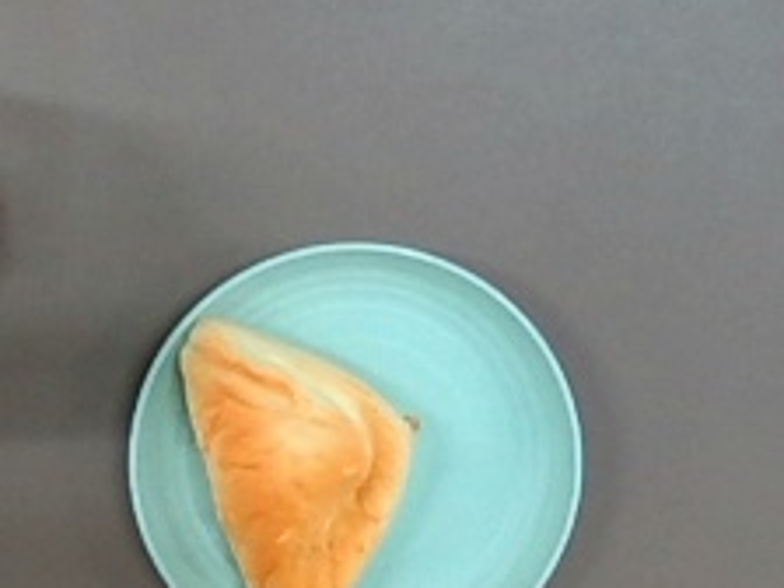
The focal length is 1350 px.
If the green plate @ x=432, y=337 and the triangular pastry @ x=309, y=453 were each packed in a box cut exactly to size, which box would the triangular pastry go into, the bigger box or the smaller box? The smaller box.
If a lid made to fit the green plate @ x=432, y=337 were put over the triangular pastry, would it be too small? No.
